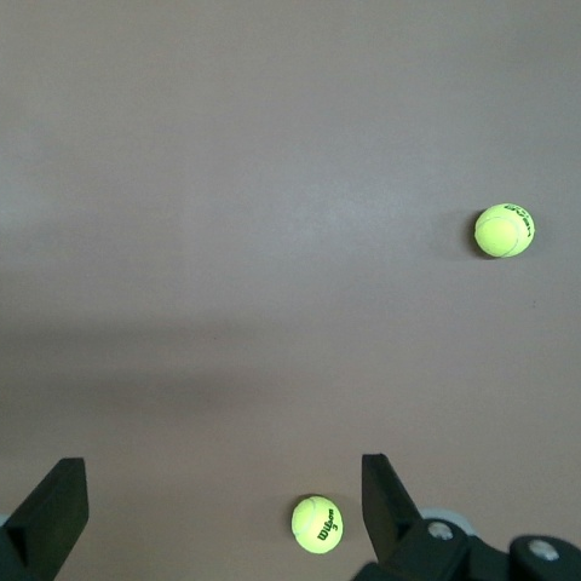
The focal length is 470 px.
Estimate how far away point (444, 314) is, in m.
0.629
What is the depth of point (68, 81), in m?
0.619
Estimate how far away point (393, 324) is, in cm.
63.3
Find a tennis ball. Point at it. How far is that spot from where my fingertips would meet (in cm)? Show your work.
Where the fingertips would meet: pixel (224, 462), depth ≈ 16.4 cm
Tennis ball: pixel (316, 523), depth ≈ 60.2 cm
Forward = object depth − fingertip depth = 60.2 − 16.4 = 43.8 cm
Right of the fingertips ≈ 8.9 cm
Down from the fingertips ≈ 23.9 cm
Total distance = √(forward² + right² + down²) = √(43.8² + 8.9² + 23.9²) = 50.7 cm
